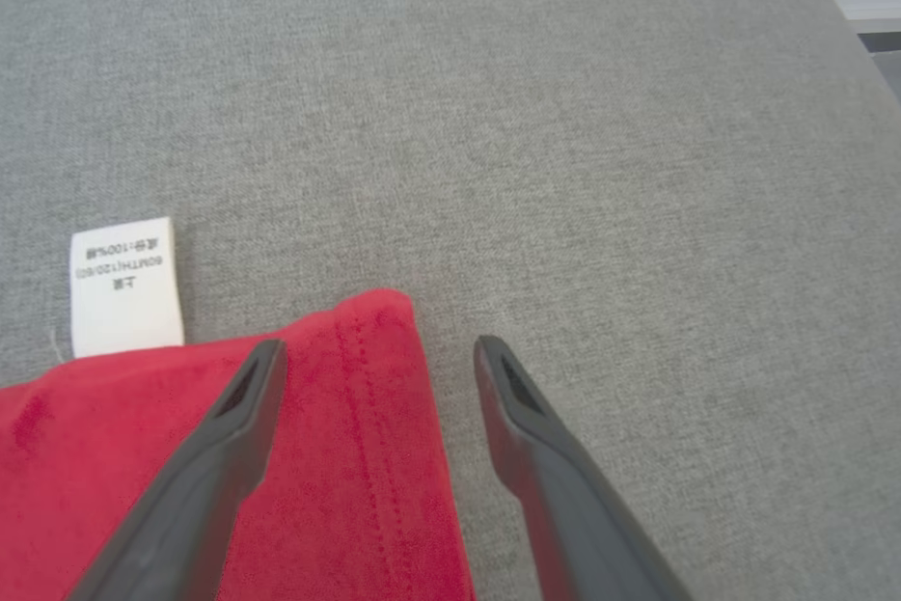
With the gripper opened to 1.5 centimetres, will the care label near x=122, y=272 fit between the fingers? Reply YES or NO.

NO

